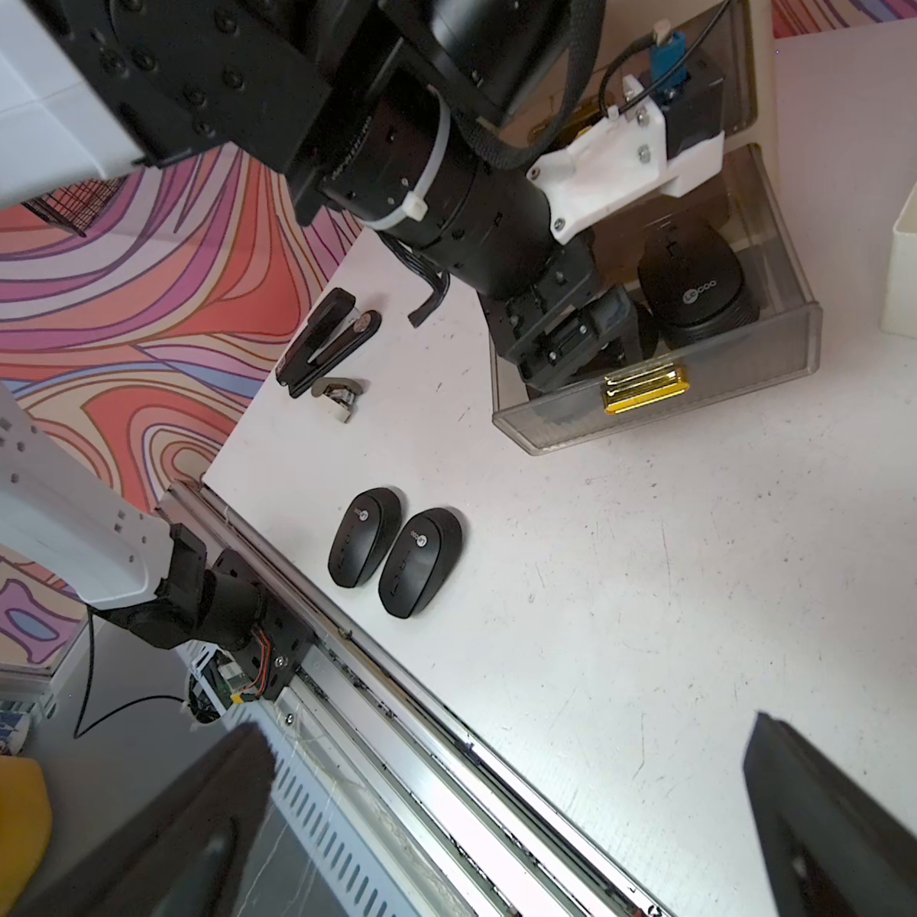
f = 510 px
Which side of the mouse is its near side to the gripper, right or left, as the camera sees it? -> right
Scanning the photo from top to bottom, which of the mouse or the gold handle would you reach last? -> the mouse
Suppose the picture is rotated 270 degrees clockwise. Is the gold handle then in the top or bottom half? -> top
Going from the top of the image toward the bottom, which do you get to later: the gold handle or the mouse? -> the mouse
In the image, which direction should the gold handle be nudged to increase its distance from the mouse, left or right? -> right
